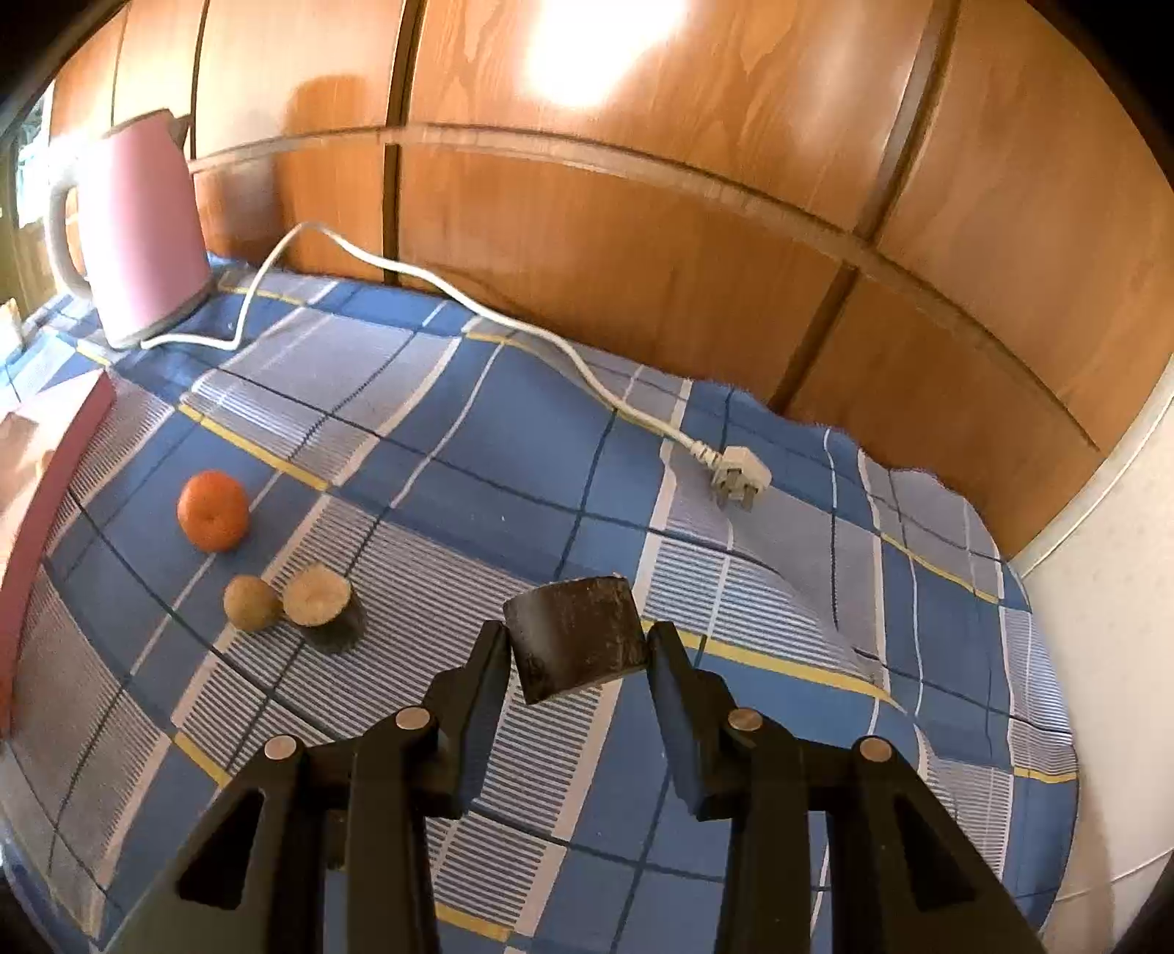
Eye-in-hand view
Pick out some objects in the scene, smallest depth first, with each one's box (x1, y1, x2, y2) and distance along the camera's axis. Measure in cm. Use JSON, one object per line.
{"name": "small brown nut", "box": [223, 575, 282, 632], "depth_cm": 15.6}
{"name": "white power cord", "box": [141, 222, 770, 509], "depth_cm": 26.3}

